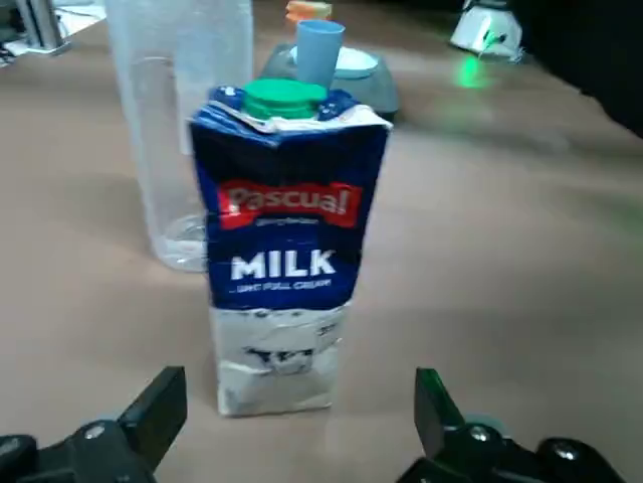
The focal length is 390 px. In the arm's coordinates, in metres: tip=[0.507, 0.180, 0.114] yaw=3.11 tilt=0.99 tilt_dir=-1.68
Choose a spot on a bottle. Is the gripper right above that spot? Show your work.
Bottle: pixel (177, 49)
Going straight down, the gripper lands at: (289, 477)
Offset right in the image ≈ -0.090 m
Offset up in the image ≈ 0.172 m
Image right, in the arm's axes = (cos(yaw), sin(yaw)) = (cos(3.11), sin(3.11)) = (-1.000, 0.032)
Image up, in the arm's axes = (-sin(yaw), cos(yaw)) = (-0.032, -1.000)
Move = offset right × image right + offset up × image up = -0.090 × (-1.000, 0.032) + 0.172 × (-0.032, -1.000) = (0.084, -0.175) m
Goal = tip + move = (0.507, 0.180) + (0.084, -0.175) = (0.591, 0.005) m
Length of the move = √(0.084² + (-0.175)²) = 0.194 m
Lined up (within 0.02 m)? 0.194 ≥ 0.02, so no
